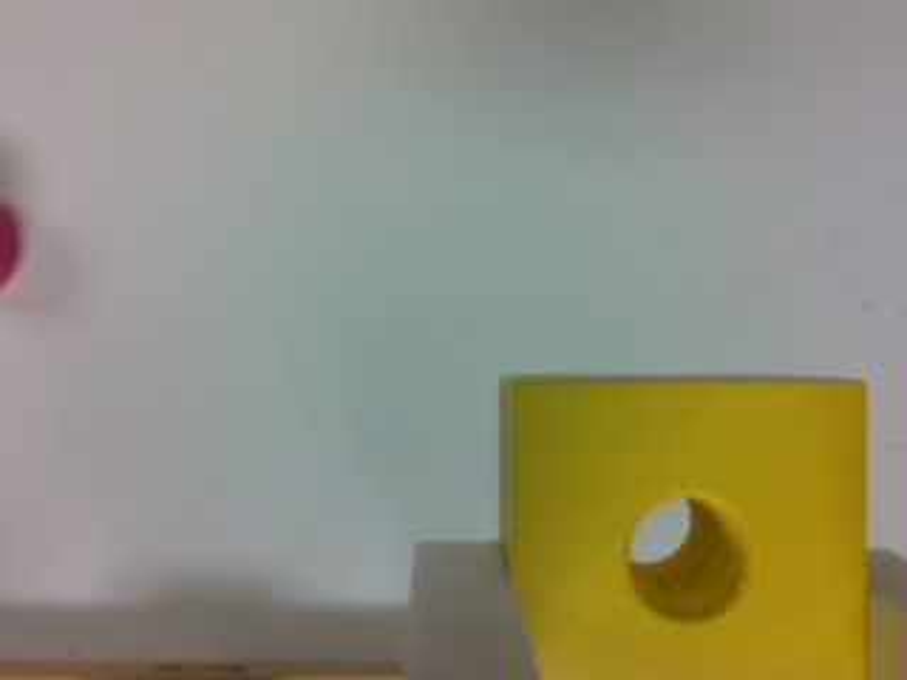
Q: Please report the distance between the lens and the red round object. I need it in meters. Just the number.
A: 0.297
